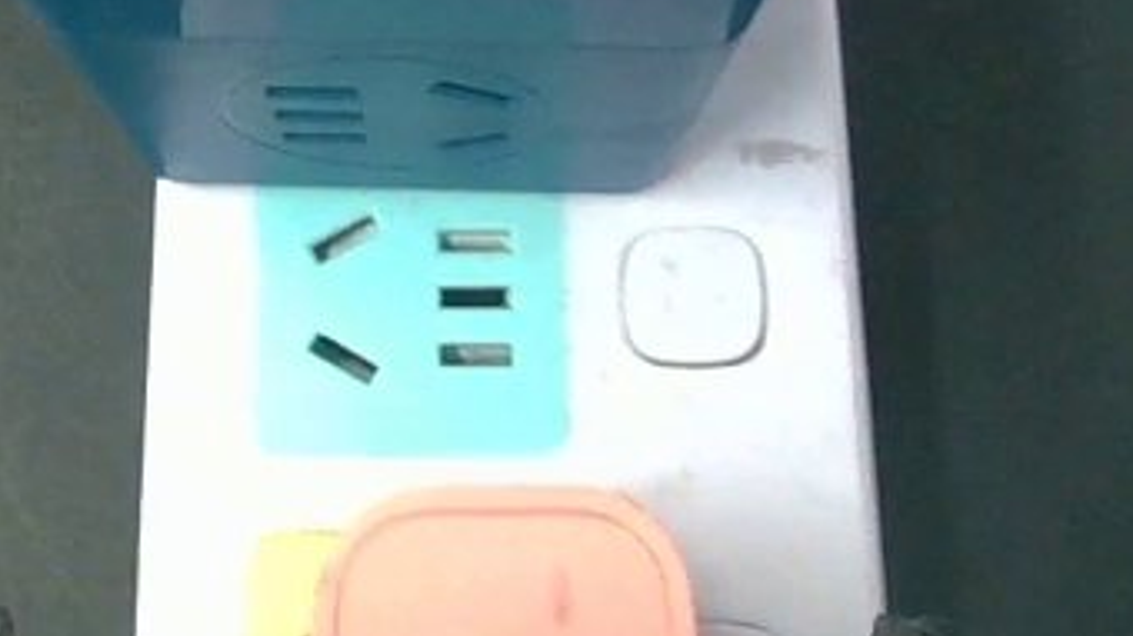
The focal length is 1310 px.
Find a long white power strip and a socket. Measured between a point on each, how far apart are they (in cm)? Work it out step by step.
Long white power strip: pixel (721, 414), depth ≈ 13.8 cm
Socket: pixel (408, 308), depth ≈ 14.2 cm
Gap across the image ≈ 3.5 cm
Depth gap = 14.2 - 13.8 = 0.4 cm
Total distance = √(gap across the image² + depth gap²) = √(3.5² + 0.4²) = 3.5 cm
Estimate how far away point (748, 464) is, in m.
0.137
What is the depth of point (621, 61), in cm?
10.6
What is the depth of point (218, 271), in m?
0.144
